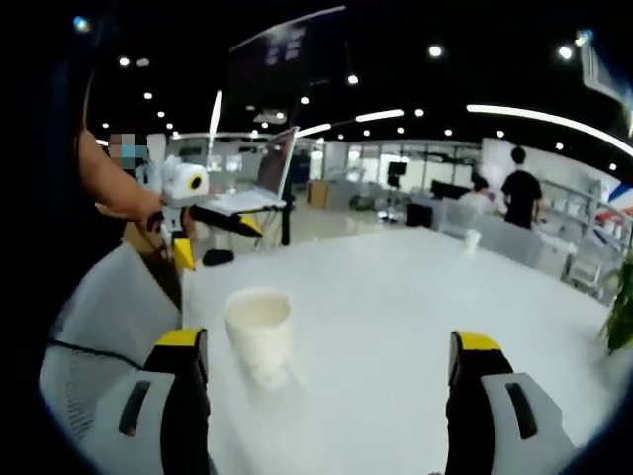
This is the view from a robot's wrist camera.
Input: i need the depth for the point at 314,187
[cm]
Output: The point at 314,187 sits about 552 cm away.
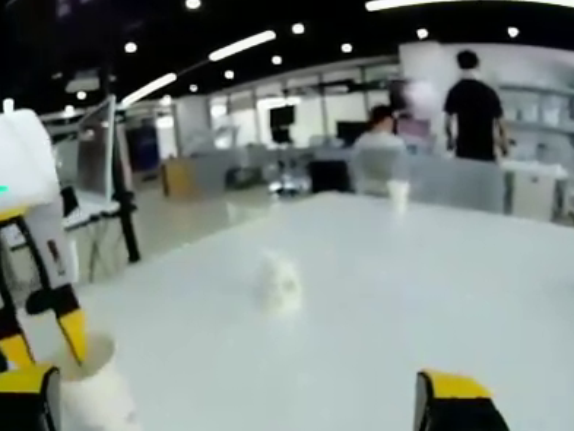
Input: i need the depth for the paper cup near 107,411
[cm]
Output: The paper cup near 107,411 sits about 18 cm away.
